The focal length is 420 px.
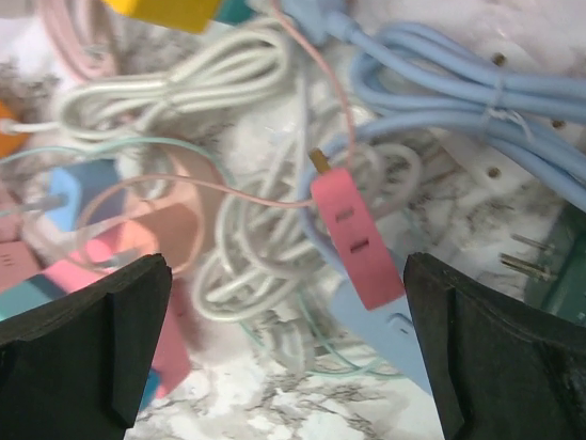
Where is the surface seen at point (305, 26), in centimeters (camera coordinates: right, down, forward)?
(0.7, -9.9, 21.1)

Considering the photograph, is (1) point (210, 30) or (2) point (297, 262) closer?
(2) point (297, 262)

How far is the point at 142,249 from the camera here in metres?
0.25

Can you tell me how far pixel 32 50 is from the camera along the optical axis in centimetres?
34.7

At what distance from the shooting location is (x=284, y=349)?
10.72 inches

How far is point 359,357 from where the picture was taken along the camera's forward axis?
29.3 centimetres

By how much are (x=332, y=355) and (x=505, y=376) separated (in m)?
0.23

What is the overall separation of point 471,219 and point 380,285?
0.10 metres

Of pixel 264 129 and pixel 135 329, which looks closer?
pixel 135 329

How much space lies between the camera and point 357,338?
0.29 m

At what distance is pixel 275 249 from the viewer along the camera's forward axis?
251 millimetres

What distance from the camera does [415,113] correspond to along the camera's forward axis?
0.18 meters

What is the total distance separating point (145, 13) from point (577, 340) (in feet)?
0.67

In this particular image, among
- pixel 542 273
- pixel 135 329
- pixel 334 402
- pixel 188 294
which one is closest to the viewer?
pixel 135 329

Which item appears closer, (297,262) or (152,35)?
(297,262)

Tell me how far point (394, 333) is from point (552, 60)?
156mm

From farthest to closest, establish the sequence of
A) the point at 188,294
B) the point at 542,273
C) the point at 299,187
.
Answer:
the point at 188,294 > the point at 299,187 > the point at 542,273

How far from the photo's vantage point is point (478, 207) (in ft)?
0.75

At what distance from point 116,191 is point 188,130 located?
0.07 m

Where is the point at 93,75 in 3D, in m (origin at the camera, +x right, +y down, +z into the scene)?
(-0.156, -0.113, 0.325)

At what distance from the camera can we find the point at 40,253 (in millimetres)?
423

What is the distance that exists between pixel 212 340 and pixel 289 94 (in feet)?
0.69

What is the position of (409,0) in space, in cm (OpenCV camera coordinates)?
(6.1, -11.6, 21.5)
